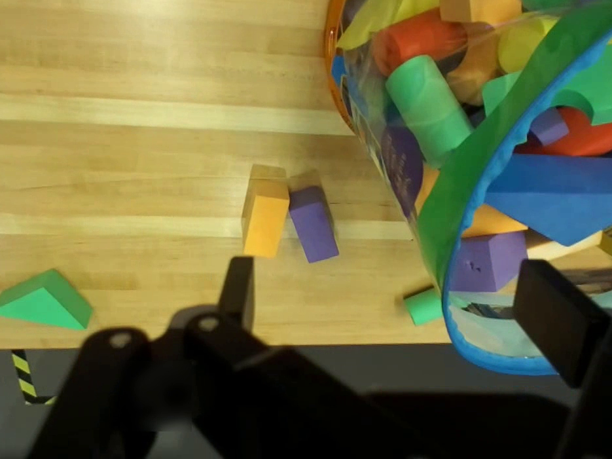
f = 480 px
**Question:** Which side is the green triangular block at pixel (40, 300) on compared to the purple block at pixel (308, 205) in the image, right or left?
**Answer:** left

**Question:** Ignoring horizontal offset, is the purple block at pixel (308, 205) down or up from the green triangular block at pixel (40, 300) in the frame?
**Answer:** up

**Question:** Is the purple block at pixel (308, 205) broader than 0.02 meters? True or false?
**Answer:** true

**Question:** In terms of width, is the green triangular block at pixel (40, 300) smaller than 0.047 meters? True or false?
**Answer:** false

